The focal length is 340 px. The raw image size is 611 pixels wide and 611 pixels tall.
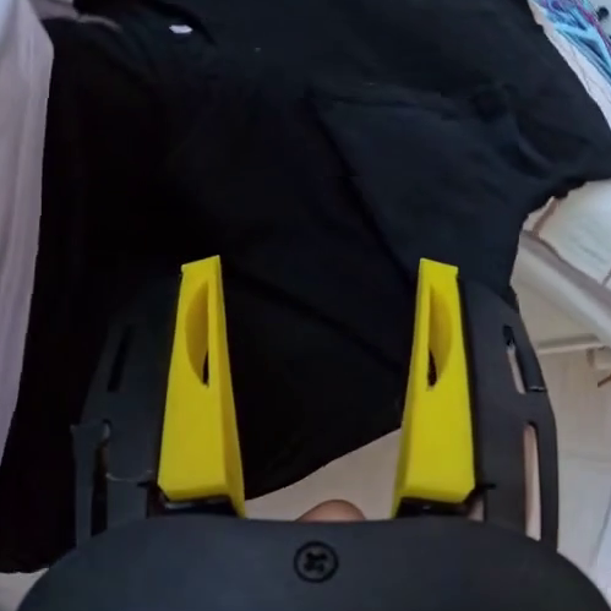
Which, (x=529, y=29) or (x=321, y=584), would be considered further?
(x=529, y=29)

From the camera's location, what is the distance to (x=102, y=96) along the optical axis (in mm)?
162

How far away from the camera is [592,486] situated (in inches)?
45.50

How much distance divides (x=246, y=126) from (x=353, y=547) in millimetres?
221

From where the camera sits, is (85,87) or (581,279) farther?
(581,279)

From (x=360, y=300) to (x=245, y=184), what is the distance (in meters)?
0.102

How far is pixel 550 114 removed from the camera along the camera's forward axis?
323 mm

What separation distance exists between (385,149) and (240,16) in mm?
159

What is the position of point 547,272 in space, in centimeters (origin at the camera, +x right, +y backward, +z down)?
(36.8, -44.1, -5.0)

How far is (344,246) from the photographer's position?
0.219 meters

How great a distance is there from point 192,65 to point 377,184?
0.152m

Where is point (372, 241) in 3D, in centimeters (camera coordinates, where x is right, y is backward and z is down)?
(4.5, -22.5, -4.3)

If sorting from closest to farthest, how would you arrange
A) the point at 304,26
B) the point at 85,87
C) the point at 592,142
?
1. the point at 85,87
2. the point at 304,26
3. the point at 592,142

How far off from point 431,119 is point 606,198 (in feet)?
1.159

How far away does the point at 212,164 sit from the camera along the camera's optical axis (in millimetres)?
192

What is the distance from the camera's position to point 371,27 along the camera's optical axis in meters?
0.246

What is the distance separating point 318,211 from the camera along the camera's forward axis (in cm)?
21.4

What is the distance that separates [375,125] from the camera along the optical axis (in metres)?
0.233

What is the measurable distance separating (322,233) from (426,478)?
0.174m

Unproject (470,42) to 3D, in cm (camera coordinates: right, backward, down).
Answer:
(18.1, -28.9, -29.5)

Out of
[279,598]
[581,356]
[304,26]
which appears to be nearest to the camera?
[279,598]

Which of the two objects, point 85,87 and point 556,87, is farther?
point 556,87

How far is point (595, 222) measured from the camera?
1.215ft
